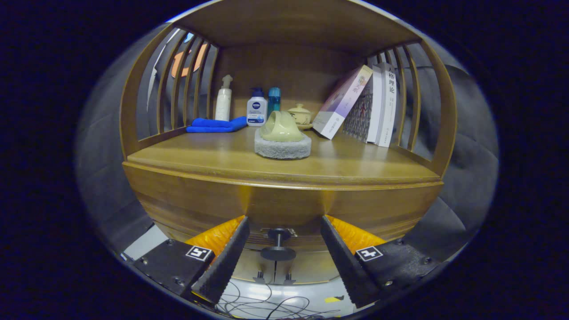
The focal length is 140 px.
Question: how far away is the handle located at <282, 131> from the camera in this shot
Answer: 6 inches

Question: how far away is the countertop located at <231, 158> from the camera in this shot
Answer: 6 inches

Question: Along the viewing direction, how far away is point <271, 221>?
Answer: 5 inches

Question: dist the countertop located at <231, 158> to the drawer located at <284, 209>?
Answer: 3 inches

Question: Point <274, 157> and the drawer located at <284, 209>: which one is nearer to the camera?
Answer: the drawer located at <284, 209>

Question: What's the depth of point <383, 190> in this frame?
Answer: 5 inches

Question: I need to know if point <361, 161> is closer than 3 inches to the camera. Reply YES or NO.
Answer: NO

